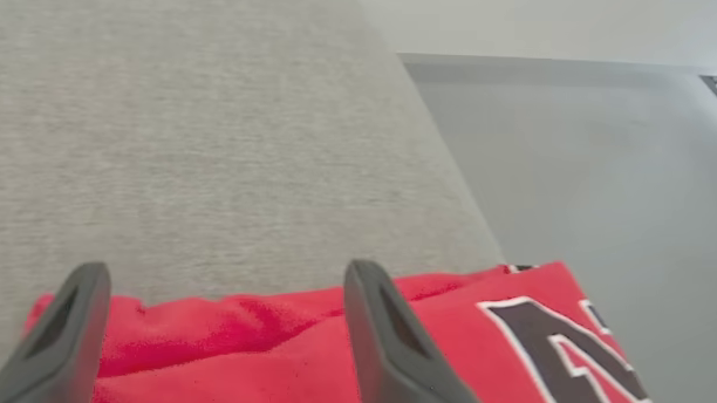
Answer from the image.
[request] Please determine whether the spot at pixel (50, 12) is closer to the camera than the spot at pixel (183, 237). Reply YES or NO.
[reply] NO
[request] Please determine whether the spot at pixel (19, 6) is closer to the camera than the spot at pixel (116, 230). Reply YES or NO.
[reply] NO
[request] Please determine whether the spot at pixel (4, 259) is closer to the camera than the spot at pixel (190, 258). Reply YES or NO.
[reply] YES
